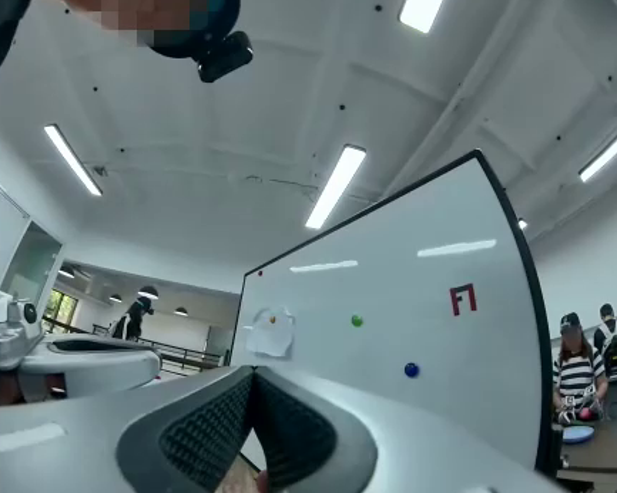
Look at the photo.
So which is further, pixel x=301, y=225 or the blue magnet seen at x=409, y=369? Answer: pixel x=301, y=225
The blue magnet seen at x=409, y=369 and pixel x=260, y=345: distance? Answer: 0.61 meters
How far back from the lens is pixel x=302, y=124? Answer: 2.32 meters
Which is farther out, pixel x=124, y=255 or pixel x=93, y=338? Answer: pixel x=124, y=255
